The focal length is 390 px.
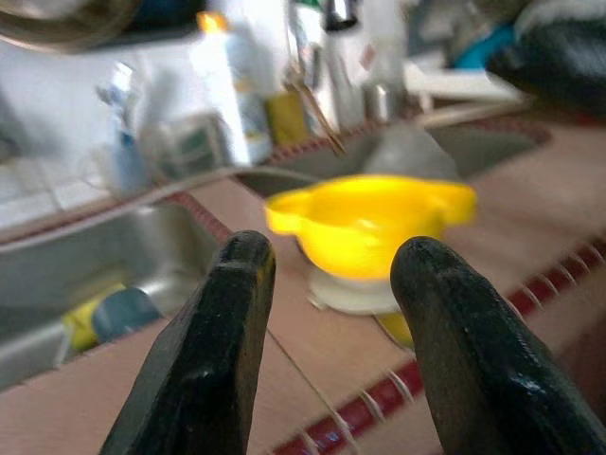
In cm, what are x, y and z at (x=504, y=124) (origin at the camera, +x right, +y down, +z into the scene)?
(33.3, -17.0, 64.0)

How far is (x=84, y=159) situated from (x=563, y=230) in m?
0.632

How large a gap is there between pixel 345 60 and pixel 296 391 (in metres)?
0.708

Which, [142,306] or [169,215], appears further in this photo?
[169,215]

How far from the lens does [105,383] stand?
24.6 centimetres

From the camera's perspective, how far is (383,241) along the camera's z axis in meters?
0.234

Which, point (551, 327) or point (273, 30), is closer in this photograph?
point (551, 327)

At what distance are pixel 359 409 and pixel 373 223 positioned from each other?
0.499 feet

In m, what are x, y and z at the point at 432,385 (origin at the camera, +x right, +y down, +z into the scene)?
(0.027, 0.034, 0.082)

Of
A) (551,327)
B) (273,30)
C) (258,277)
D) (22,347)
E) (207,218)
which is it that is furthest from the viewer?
(273,30)

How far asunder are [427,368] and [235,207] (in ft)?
1.376

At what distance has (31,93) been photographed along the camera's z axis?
0.532 metres

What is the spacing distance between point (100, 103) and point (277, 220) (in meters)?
0.458

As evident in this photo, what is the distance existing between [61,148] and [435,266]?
0.640 metres

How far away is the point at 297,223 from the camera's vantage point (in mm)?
266

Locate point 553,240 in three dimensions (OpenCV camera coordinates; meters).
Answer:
(0.198, 0.012, 0.305)

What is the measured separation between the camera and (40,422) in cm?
22.6

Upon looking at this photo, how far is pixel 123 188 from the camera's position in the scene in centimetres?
57.7

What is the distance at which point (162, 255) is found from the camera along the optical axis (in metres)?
0.595

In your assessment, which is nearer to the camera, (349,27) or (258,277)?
(258,277)

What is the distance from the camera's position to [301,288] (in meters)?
0.303

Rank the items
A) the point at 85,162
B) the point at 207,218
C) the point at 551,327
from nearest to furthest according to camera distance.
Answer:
the point at 551,327 → the point at 207,218 → the point at 85,162

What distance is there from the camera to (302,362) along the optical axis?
23.4 centimetres
